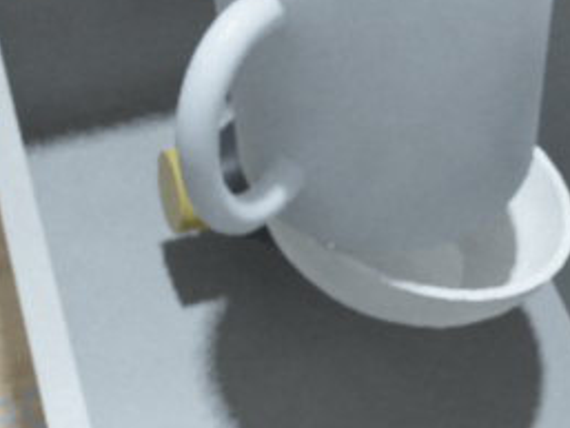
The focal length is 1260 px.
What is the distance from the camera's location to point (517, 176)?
1.163 feet

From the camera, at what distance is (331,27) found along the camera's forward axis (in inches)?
11.33

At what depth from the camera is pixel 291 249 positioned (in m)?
0.371

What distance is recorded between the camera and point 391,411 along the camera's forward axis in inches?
17.93

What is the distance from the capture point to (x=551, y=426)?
45.6 centimetres

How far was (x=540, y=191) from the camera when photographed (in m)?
0.415
